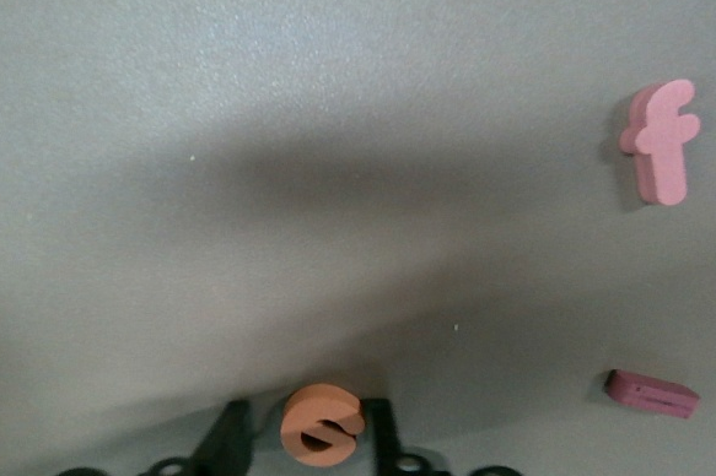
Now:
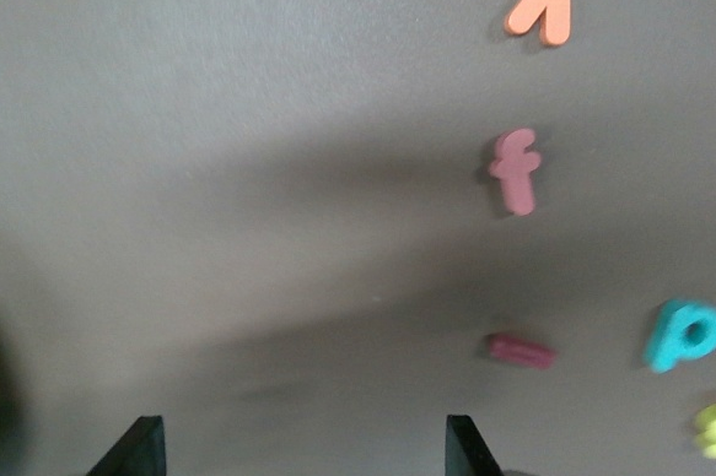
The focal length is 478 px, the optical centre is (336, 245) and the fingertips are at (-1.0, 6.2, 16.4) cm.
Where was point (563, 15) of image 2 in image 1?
out of view
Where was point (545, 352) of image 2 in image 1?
[688, 396]
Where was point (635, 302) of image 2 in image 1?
out of view
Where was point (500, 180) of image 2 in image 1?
[637, 157]
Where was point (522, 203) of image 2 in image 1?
[670, 188]
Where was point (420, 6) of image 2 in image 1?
out of view
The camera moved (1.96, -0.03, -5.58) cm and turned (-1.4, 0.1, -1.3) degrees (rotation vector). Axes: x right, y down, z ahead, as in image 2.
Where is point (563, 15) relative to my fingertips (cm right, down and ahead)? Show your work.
Match in image 1: out of view, so can't triangulate
Depth ≈ 16.6 cm
Right of the camera ≈ 8.0 cm
Down from the camera ≈ -8.1 cm
Offset = (right, down, depth) - fingertips = (8.0, -8.1, 16.6) - (-1.0, 6.2, 16.4) = (9.0, -14.3, 0.2) cm
Between the fingers? no
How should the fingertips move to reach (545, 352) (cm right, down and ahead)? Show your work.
Match in image 1: (688, 396)
Lens distortion: small
With the camera's turn undone = (688, 396) rotated by (1.4, -0.1, 1.3) degrees = (681, 391)
Shift in x = 681 - 545 = 136 px
Pixels from centre = 681 - 336 = 345 px
Depth = (focal length · move right - pixels from centre · move ahead) / shift = (478 · 1.96 - 345 · (-5.58)) / 136 = (936.88 - (-1925.1)) / 136 = 2861.98 / 136 = 21.0 cm
Right of the camera = (x - centre x) · depth / focal length = (545 - 336) · 21.0 / 478 = 9.2 cm
Down from the camera = (y - centre y) · depth / focal length = (352 - 245) · 21.0 / 478 = 4.7 cm
Offset = (right, down, depth) - fingertips = (9.2, 4.7, 21.0) - (-1.0, 6.2, 16.4) = (10.2, -1.5, 4.6) cm
Between the fingers? no
